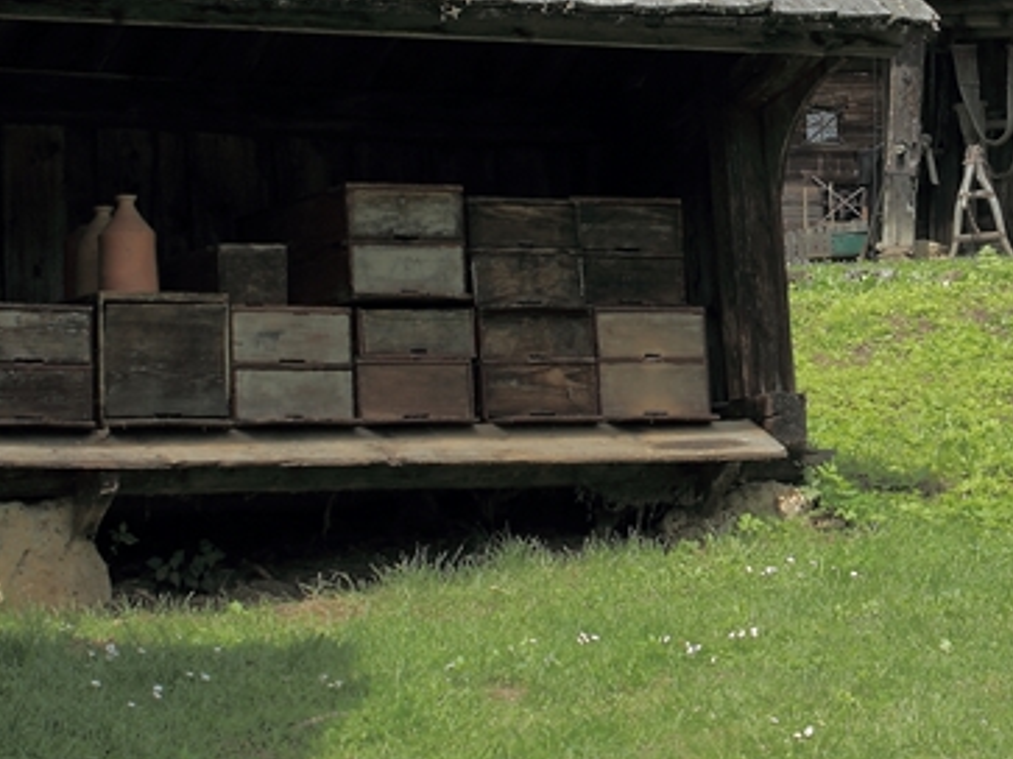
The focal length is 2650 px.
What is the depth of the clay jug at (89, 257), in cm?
1110.9
